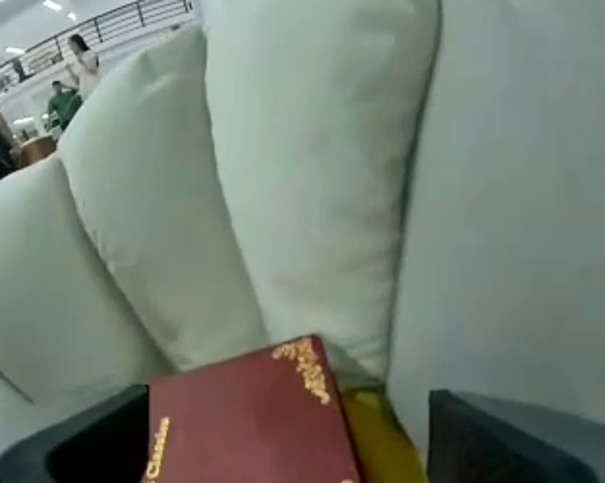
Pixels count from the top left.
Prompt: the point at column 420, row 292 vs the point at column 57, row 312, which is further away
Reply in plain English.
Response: Of the point at column 420, row 292 and the point at column 57, row 312, the more remote from the camera is the point at column 57, row 312.

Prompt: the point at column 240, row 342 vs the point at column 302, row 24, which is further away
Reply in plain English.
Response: Of the point at column 240, row 342 and the point at column 302, row 24, the more remote from the camera is the point at column 240, row 342.

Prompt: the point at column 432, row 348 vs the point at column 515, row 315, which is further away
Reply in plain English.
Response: Of the point at column 432, row 348 and the point at column 515, row 315, the more remote from the camera is the point at column 432, row 348.

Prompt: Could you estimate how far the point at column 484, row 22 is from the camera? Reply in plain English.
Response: The range from the camera to the point at column 484, row 22 is 123 mm.

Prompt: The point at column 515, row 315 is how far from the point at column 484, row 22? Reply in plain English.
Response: As the crow flies, the point at column 484, row 22 to the point at column 515, row 315 is 151 mm.

